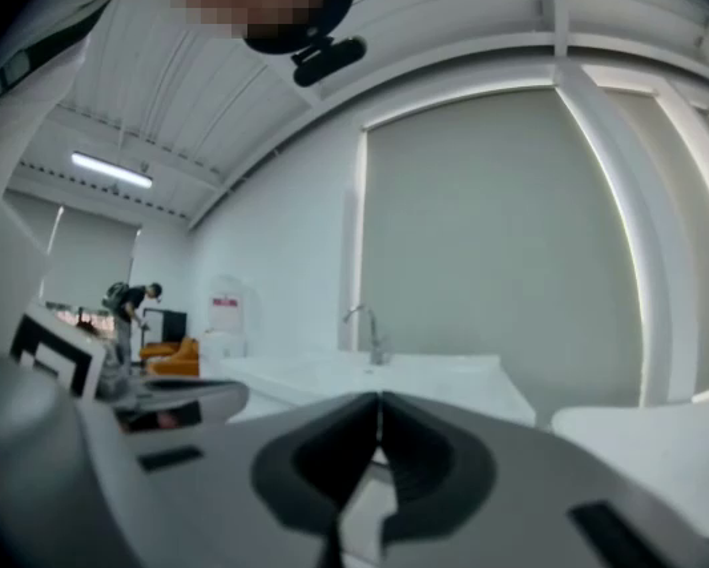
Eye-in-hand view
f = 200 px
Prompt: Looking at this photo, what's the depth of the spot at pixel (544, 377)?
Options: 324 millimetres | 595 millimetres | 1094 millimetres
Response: 595 millimetres

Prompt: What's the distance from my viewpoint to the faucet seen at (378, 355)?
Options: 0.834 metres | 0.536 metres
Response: 0.834 metres

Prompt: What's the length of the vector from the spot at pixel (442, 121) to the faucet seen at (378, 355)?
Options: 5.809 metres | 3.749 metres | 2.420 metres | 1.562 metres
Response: 1.562 metres

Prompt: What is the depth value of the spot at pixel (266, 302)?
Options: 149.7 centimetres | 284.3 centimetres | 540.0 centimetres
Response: 149.7 centimetres

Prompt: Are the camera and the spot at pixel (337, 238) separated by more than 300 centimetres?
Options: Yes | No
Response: No

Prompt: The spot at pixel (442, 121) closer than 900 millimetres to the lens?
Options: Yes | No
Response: No

